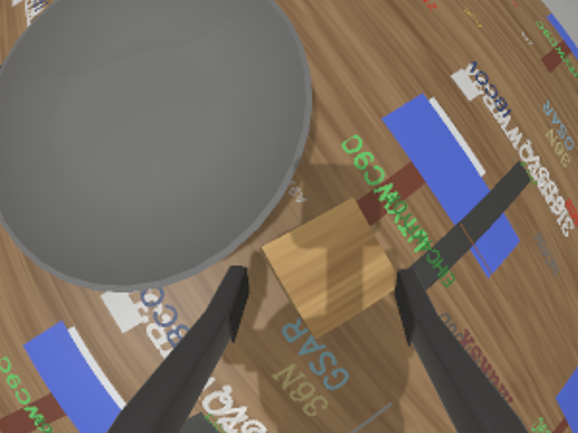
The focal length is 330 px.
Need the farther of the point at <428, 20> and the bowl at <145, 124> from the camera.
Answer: The point at <428, 20>
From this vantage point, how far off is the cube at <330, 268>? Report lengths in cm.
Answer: Approximately 13.3 cm
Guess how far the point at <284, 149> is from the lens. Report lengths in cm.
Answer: Approximately 15.2 cm
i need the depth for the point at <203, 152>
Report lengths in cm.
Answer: Approximately 17.2 cm
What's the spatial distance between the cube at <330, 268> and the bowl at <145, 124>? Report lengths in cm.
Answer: Approximately 12.5 cm
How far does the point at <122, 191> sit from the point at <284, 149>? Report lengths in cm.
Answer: Approximately 9.1 cm
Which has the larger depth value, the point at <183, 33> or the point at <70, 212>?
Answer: The point at <183, 33>
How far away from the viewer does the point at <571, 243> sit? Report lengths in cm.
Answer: Approximately 19.9 cm
